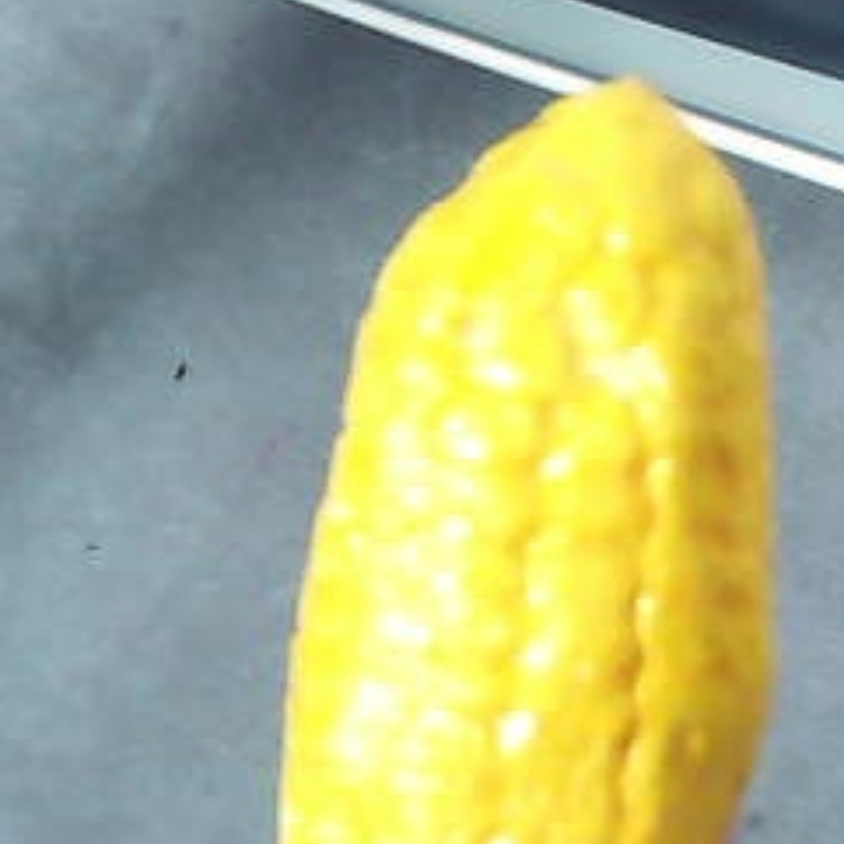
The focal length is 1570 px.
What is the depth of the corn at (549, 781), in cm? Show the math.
Actual size ≈ 3.3 cm
Endpoints: (285, 763), (739, 795)
Apparent size = √((739 - 285)² + (795 - 763)²) = 455 px
Distance = focal length · actual size / apparent size = 1570 · 3.3 / 455 = 11.4 cm
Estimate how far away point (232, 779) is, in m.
0.425
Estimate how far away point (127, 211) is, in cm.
50.2
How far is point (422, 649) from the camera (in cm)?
10.7
